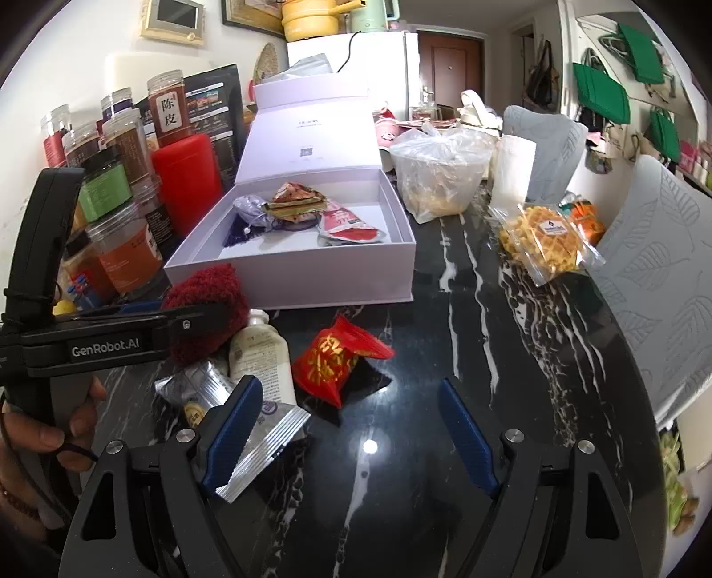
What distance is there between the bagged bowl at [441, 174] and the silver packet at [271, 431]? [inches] My estimate is 12.7 inches.
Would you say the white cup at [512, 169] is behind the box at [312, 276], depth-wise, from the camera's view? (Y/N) Y
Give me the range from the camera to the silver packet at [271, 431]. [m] Around 0.128 meters.
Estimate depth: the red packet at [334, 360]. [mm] The depth is 161 millimeters.
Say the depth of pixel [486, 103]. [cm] Around 254.8 centimeters.
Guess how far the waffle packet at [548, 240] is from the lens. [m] That's 0.222 meters.
